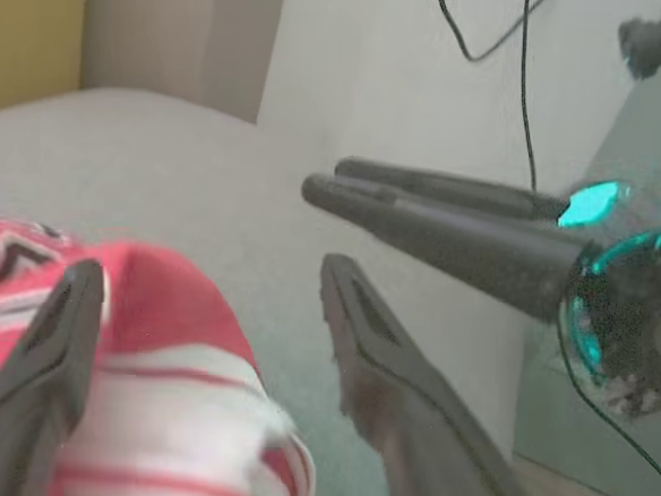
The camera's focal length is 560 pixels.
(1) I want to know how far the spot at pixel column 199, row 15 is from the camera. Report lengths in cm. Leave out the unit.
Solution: 66.8
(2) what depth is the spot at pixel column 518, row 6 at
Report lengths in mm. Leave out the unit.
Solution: 737
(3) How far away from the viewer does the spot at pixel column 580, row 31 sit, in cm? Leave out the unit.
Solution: 73.2
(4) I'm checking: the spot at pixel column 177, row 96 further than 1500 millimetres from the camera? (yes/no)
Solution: no
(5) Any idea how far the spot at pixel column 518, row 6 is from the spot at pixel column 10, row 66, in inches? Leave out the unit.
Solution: 24.6
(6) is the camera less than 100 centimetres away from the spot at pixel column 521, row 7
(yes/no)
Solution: yes
